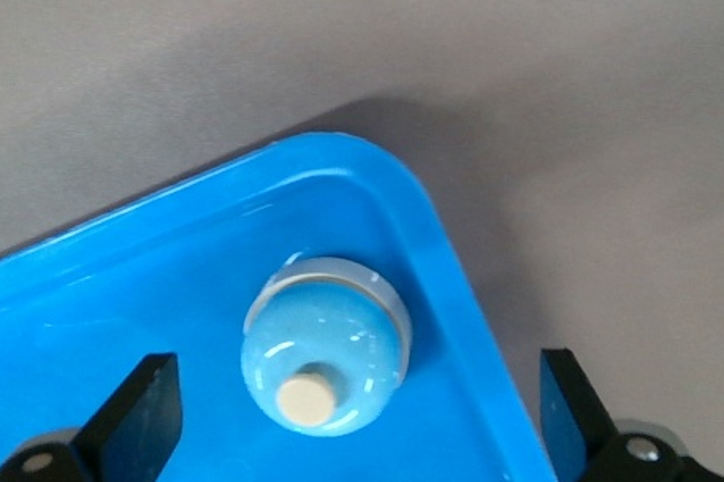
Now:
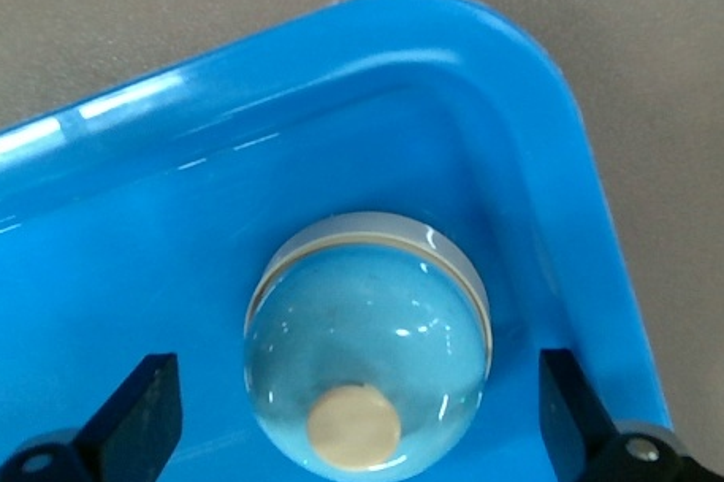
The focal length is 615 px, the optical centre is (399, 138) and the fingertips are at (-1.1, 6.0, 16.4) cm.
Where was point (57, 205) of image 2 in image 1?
[119, 259]
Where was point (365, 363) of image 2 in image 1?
[315, 358]
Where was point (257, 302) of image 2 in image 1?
[253, 316]
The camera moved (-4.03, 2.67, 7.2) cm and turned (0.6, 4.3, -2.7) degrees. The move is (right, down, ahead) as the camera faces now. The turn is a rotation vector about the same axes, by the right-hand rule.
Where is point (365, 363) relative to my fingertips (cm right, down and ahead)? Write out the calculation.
Same point in image 1: (315, 358)
Lens distortion: small
With the camera's turn undone = (315, 358) rotated by (-0.6, -4.3, 2.7) degrees = (256, 363)
Parallax in x = 256 − 365 = -109 px
Pixels from centre = 256 − 399 = -143 px
Depth = (focal length × move right − pixels from centre × move ahead) ÷ parallax = (615 × (-4.03) − (-143) × 7.2) ÷ (-109) = (-2478.45 − (-1029.6)) ÷ (-109) = -1448.85 ÷ (-109) = 13.3 cm
Right of the camera = (x − centre x) × depth ÷ focal length = (365 − 399) × 13.3 ÷ 615 = -0.7 cm
Down from the camera = (y − centre y) × depth ÷ focal length = (363 − 138) × 13.3 ÷ 615 = 4.9 cm
From the fingertips = (right, down, depth) − fingertips = (-0.7, 4.9, 13.3) − (-1.1, 6.0, 16.4) = (0.4, -1.1, -3.1) cm
Would the fingertips close on that exact spot? maybe
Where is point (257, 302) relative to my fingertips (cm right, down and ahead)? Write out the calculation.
Same point in image 1: (253, 316)
Lens distortion: small
With the camera's turn undone = (253, 316) rotated by (-0.6, -4.3, 2.7) degrees = (194, 319)
Parallax in x = 194 − 257 = -63 px
Pixels from centre = 194 − 399 = -205 px
Depth = (focal length × move right − pixels from centre × move ahead) ÷ parallax = (615 × (-4.03) − (-205) × 7.2) ÷ (-63) = (-2478.45 − (-1476)) ÷ (-63) = -1002.45 ÷ (-63) = 15.9 cm
Right of the camera = (x − centre x) × depth ÷ focal length = (257 − 399) × 15.9 ÷ 615 = -3.7 cm
Down from the camera = (y − centre y) × depth ÷ focal length = (302 − 138) × 15.9 ÷ 615 = 4.2 cm
From the fingertips = (right, down, depth) − fingertips = (-3.7, 4.2, 15.9) − (-1.1, 6.0, 16.4) = (-2.6, -1.8, -0.5) cm
Would the fingertips close on that exact spot? no
